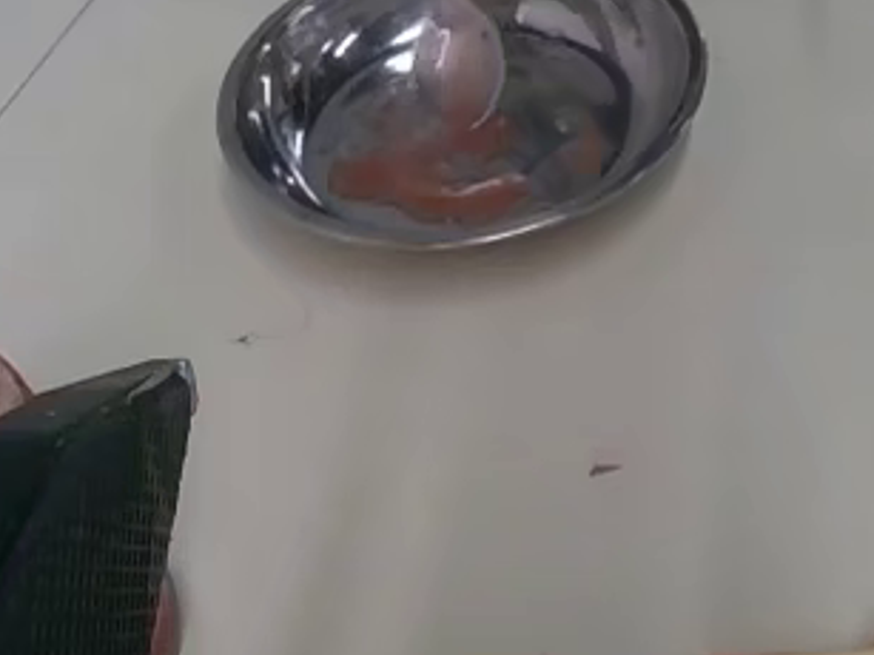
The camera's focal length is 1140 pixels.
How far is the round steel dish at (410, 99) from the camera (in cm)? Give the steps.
Real span ≈ 13.8 cm
Opposite edges: (220, 127), (705, 58)
Span in pixels = √((705 − 220)² + (127 − 58)²) = 490 px
Depth = focal length × real span / span in pixels = 1140 × 13.8 / 490 = 32.1 cm
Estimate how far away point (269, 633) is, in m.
0.244
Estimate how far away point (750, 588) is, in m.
0.235
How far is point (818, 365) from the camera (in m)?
0.271
